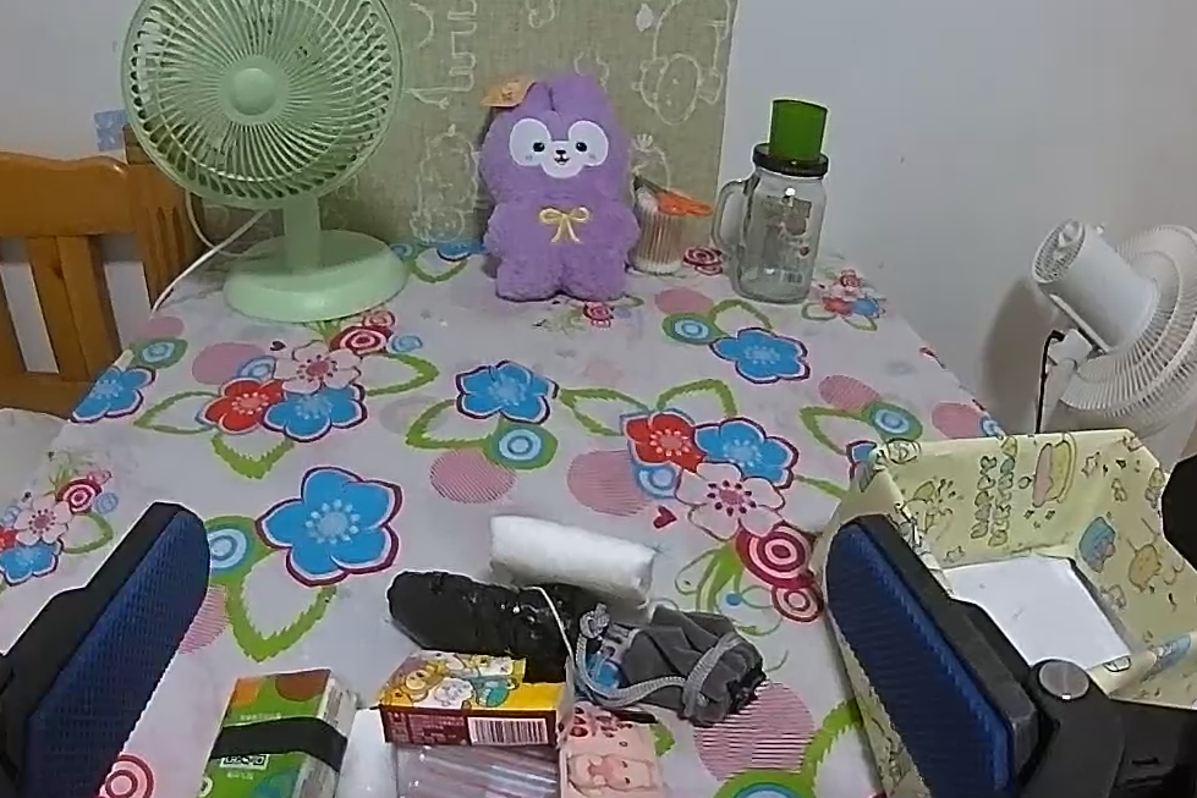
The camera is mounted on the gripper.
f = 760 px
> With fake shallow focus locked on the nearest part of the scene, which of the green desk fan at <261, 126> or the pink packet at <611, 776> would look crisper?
the pink packet
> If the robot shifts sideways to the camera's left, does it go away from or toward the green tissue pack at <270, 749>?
toward
